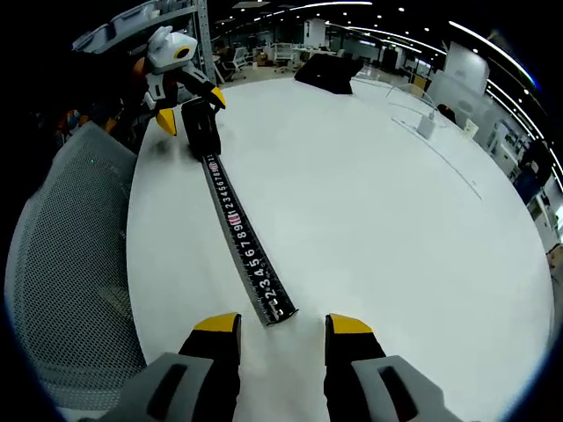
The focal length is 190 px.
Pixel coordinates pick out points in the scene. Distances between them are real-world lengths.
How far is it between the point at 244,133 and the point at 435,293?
359 millimetres

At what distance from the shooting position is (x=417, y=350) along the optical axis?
0.353ft

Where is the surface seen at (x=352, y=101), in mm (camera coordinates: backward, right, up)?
(-414, 191, 338)

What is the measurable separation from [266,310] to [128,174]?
366 mm

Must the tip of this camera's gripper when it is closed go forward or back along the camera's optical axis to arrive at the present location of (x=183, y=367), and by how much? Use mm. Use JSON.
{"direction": "back", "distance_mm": 81}

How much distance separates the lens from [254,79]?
8.110 ft

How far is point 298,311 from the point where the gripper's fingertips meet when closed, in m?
0.019

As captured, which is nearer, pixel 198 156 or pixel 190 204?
pixel 190 204

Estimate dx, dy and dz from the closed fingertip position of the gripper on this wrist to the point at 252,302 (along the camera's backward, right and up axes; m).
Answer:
(-0.017, -0.030, -0.005)

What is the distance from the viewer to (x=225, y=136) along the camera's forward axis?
11.28 inches

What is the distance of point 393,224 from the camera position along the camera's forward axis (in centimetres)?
18.6

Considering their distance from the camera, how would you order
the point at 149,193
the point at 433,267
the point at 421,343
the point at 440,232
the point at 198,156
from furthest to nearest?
the point at 198,156, the point at 149,193, the point at 440,232, the point at 433,267, the point at 421,343

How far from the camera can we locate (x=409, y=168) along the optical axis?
0.249 m

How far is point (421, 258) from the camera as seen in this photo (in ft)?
0.530

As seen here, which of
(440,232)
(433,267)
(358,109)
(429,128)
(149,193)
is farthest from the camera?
(358,109)

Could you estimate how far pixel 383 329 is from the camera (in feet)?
0.411

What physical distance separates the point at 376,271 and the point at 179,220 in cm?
21.6

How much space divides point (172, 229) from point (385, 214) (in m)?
0.244

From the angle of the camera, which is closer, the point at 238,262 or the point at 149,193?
the point at 238,262

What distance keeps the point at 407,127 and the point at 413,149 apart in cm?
11.8

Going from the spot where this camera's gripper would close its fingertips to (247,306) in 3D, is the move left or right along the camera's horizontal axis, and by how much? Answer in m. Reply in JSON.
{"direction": "left", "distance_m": 0.034}

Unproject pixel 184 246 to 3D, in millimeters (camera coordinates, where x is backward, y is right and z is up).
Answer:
(-172, -102, -25)

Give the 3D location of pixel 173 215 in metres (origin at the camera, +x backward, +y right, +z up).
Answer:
(-0.194, -0.130, 0.008)

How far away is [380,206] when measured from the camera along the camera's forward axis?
0.201 m

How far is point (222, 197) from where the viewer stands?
194 mm

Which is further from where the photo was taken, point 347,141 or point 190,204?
point 347,141
